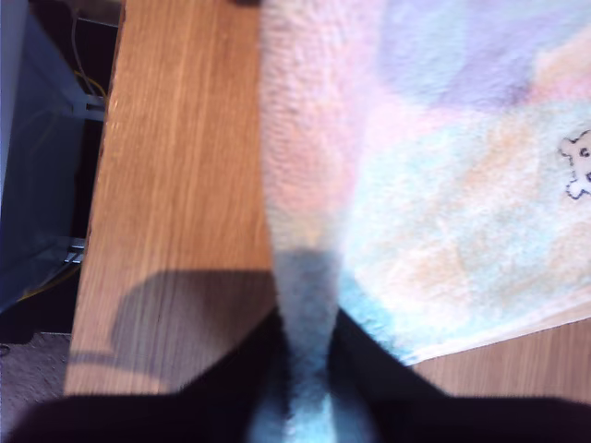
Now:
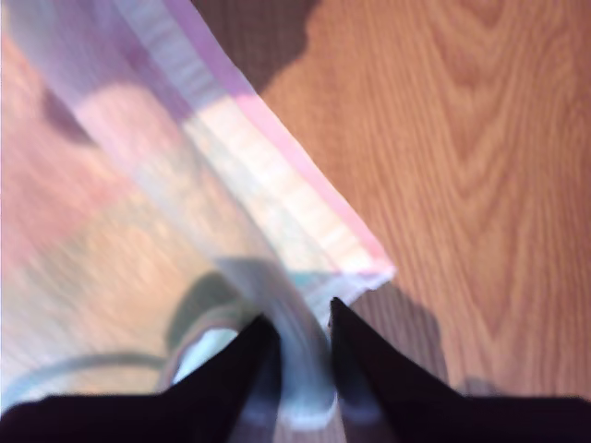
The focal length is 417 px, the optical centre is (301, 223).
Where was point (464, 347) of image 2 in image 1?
out of view
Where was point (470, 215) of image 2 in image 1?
out of view
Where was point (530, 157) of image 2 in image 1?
out of view
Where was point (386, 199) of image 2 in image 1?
out of view
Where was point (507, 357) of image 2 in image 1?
out of view
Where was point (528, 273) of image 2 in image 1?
out of view
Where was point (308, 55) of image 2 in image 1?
out of view
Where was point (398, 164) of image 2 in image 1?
out of view
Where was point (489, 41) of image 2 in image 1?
out of view
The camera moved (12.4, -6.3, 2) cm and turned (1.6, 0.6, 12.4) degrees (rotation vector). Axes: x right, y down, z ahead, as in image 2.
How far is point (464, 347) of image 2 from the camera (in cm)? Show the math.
Match in image 1: out of view, so can't triangulate
Depth by eye ≈ 16.9 cm
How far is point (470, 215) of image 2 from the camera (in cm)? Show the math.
Match in image 1: out of view, so can't triangulate
Depth by eye ≈ 17.2 cm
